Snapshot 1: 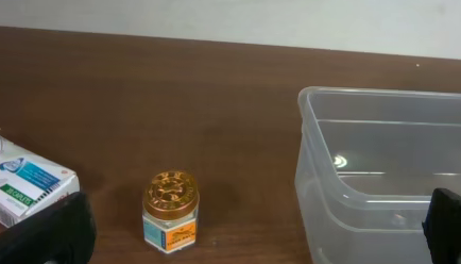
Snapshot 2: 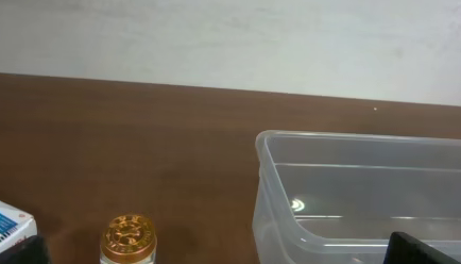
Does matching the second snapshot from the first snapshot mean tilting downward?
No
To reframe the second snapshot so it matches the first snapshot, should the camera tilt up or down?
Down
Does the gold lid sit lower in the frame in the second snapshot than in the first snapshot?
Yes
